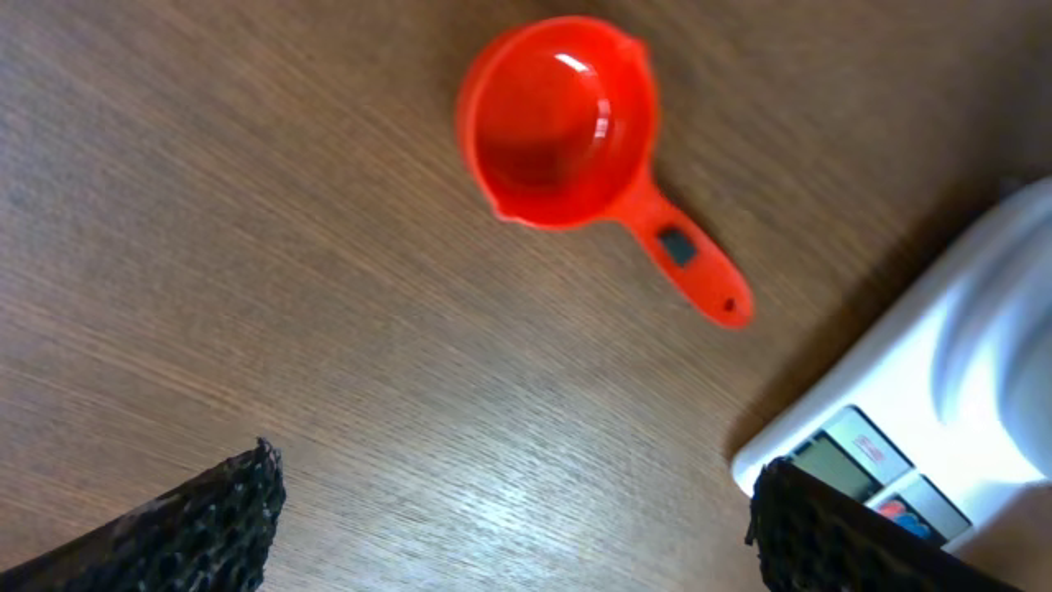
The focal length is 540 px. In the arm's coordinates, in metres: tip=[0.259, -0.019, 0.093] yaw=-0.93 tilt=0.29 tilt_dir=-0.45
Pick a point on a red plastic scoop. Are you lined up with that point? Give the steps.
Red plastic scoop: at (556, 106)
Going straight down, the gripper lands at: (449, 299)
Gap right in the image ≈ 0.035 m
Gap up in the image ≈ 0.066 m
Image right, in the arm's axes = (cos(yaw), sin(yaw)) = (cos(-0.93), sin(-0.93)) = (0.598, -0.802)
Image up, in the arm's axes = (-sin(yaw), cos(yaw)) = (0.802, 0.598)
Move = gap right · image right + gap up · image up = 0.035 · (0.598, -0.802) + 0.066 · (0.802, 0.598) = (0.074, 0.011) m
Goal = tip + move = (0.259, -0.019) + (0.074, 0.011) = (0.333, -0.008) m
Distance to move = √(0.074² + 0.011²) = 0.075 m
Lined up (within 0.02 m)? 0.075 ≥ 0.02, so no
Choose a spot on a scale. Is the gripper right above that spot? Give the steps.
Scale: at (918, 428)
Going straight down, the gripper lands at: (449, 299)
Gap right in the image ≈ 0.209 m
Gap up in the image ≈ -0.070 m
Image right, in the arm's axes = (cos(yaw), sin(yaw)) = (cos(-0.93), sin(-0.93)) = (0.598, -0.802)
Image up, in the arm's axes = (-sin(yaw), cos(yaw)) = (0.802, 0.598)
Move = gap right · image right + gap up · image up = 0.209 · (0.598, -0.802) + (-0.070) · (0.802, 0.598) = (0.069, -0.209) m
Goal = tip + move = (0.259, -0.019) + (0.069, -0.209) = (0.328, -0.228) m
Distance to move = √(0.069² + (-0.209)²) = 0.220 m
Lined up (within 0.02 m)? 0.220 ≥ 0.02, so no
